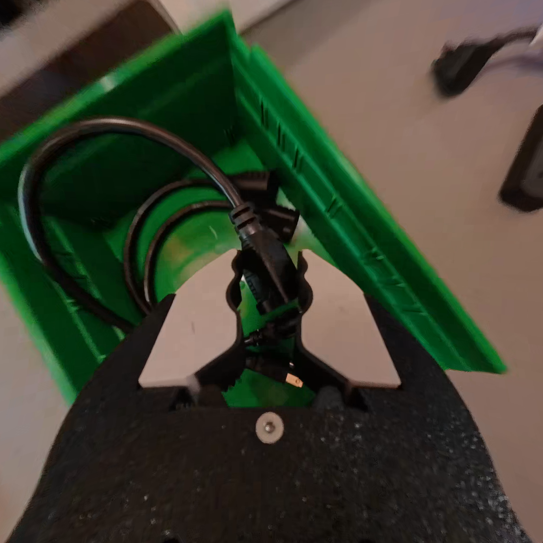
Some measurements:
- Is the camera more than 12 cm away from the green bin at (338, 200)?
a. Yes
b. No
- a. Yes
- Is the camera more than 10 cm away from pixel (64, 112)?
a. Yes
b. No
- a. Yes
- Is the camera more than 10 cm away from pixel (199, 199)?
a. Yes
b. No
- a. Yes
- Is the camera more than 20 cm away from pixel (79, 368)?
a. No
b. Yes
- a. No
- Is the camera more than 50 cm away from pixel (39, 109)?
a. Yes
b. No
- b. No
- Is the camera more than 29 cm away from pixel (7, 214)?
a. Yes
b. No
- b. No
